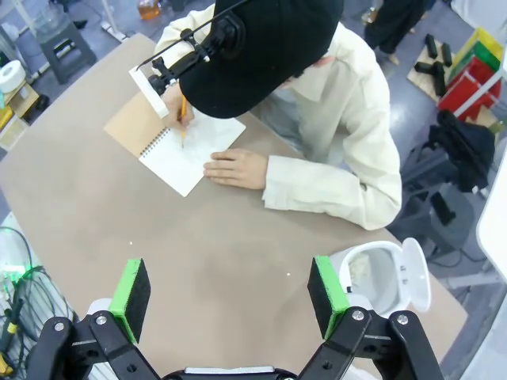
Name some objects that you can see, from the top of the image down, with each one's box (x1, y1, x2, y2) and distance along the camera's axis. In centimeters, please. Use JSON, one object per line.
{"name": "black cap", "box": [180, 0, 343, 119], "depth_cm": 31.8}
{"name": "gray plastic stool", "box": [37, 15, 97, 84], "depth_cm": 131.6}
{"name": "red plastic bin", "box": [438, 57, 501, 121], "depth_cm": 142.2}
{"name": "spiral notebook", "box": [105, 93, 245, 196], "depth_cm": 62.5}
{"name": "gray plastic stool", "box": [388, 184, 475, 256], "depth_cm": 115.1}
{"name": "white trash bin", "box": [330, 238, 431, 317], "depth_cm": 49.1}

